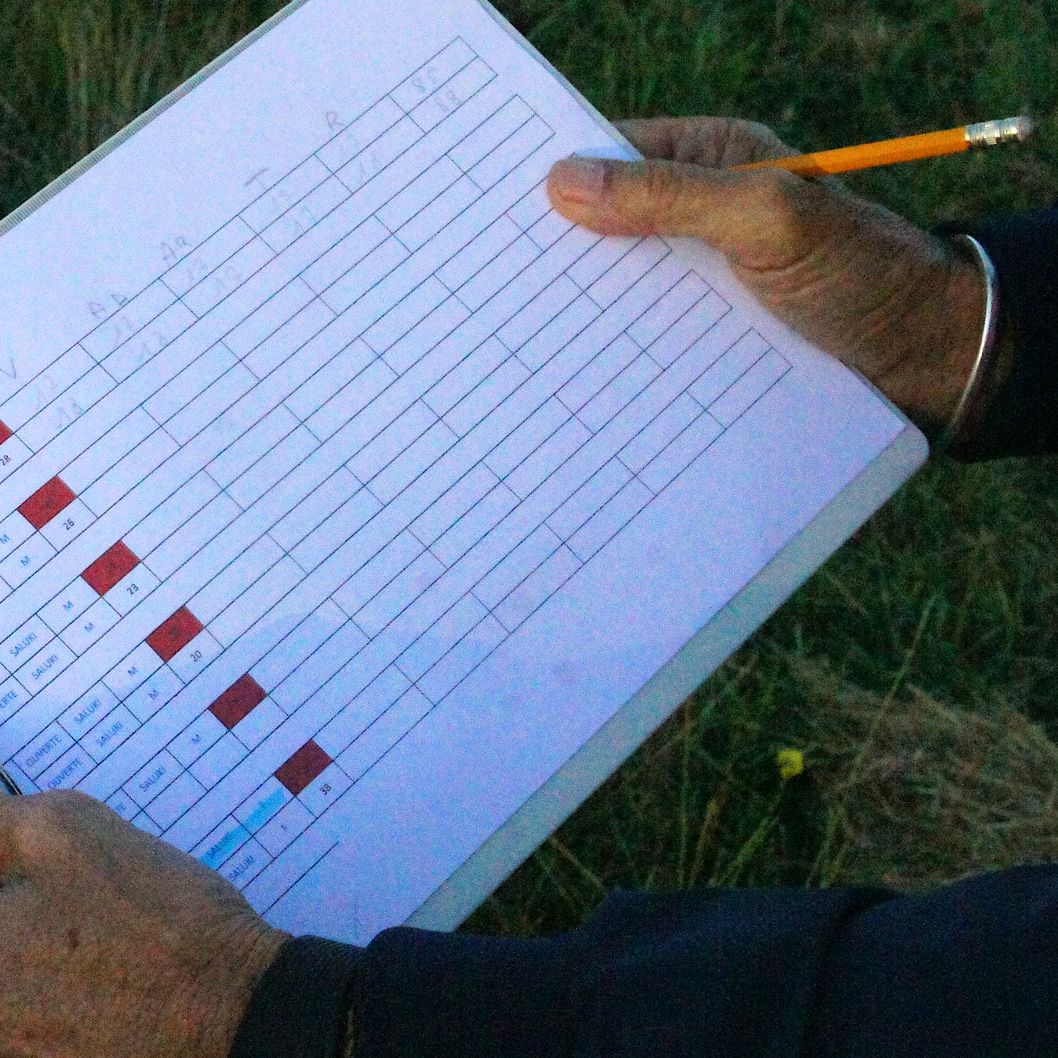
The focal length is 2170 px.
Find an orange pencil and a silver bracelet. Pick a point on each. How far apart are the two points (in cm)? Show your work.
Orange pencil: at (905, 148), depth ≈ 66.1 cm
Silver bracelet: at (981, 339), depth ≈ 69.6 cm
Gap in the image plane ≈ 6.6 cm
Depth gap = 69.6 - 66.1 = 3.5 cm
Distance = √(gap in the image plane² + depth gap²) = √(6.6² + 3.5²) = 7.5 cm
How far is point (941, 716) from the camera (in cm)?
87.9
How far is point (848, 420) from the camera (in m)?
0.641
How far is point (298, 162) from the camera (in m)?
0.635
